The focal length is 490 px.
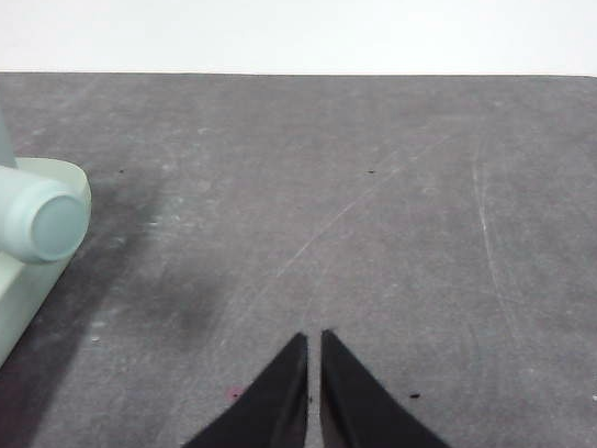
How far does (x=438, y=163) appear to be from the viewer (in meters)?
0.458

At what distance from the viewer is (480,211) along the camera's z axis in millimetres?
388

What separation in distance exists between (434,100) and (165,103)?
1.043 ft

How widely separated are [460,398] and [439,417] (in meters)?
0.017

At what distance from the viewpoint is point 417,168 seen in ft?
1.473

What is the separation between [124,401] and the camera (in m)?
0.245

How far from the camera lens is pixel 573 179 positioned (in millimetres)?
433

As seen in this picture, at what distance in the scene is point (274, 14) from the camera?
0.640 meters

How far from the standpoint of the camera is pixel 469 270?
328 millimetres

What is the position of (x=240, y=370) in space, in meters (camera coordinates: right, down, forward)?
(-0.030, 0.077, 0.260)

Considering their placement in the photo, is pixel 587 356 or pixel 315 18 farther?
pixel 315 18

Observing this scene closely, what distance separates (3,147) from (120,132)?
0.257 metres

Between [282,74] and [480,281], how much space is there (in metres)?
0.453

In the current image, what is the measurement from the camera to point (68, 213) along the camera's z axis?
18.4 cm

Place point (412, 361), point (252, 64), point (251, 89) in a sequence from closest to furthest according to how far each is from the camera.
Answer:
point (412, 361)
point (251, 89)
point (252, 64)

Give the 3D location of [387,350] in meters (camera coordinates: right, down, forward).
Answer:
(0.049, 0.070, 0.271)

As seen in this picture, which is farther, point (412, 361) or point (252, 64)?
point (252, 64)

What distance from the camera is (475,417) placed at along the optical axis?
0.775ft

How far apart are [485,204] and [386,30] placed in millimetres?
346

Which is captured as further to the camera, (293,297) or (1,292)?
(293,297)

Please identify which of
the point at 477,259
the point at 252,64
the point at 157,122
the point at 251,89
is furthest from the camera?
the point at 252,64

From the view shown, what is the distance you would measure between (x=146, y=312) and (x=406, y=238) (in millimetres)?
184

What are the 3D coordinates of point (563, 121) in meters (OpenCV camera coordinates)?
(0.292, -0.113, 0.542)
